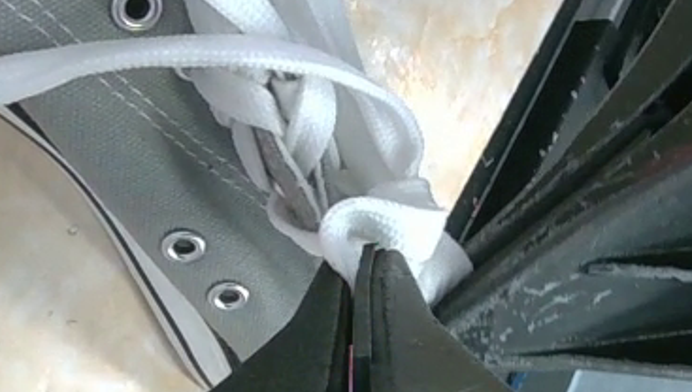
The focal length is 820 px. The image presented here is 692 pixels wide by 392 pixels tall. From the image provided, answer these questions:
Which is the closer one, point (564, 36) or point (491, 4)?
point (491, 4)

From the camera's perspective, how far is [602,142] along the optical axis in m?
0.162

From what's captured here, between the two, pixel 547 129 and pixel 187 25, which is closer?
pixel 187 25

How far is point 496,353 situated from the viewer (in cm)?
16.5

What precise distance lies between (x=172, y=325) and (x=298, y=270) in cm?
4.9

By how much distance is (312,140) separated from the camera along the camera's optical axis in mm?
153

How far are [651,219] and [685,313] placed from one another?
27 mm

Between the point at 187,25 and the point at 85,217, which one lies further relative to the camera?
the point at 85,217

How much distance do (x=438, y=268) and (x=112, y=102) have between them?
0.227 ft

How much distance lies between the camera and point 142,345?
0.716 feet

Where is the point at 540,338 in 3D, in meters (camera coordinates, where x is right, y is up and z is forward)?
(0.039, -0.029, 0.165)

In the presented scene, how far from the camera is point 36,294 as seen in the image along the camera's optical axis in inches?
7.57

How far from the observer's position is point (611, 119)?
6.47 inches

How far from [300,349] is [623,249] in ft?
0.279

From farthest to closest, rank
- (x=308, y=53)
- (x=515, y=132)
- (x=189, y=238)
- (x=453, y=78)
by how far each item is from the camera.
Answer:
(x=515, y=132), (x=453, y=78), (x=189, y=238), (x=308, y=53)

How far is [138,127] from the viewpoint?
0.155 meters

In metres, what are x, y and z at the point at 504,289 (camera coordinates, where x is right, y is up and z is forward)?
(0.031, -0.018, 0.157)

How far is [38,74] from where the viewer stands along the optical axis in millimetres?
135

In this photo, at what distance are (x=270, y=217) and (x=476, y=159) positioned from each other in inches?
7.01

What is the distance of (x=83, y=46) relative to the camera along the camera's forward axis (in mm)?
137

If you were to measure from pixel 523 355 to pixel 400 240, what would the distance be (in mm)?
41

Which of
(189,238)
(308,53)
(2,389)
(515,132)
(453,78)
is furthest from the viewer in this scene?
(515,132)

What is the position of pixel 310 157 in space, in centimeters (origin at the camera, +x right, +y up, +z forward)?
(-0.7, 0.7, 15.5)
